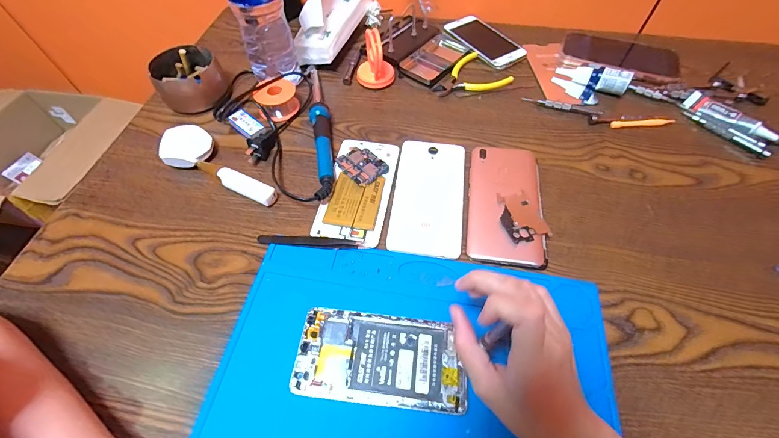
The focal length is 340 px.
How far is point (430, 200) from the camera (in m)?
0.373
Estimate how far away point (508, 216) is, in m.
0.365
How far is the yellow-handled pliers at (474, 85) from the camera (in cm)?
49.7
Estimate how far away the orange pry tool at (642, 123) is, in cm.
43.9
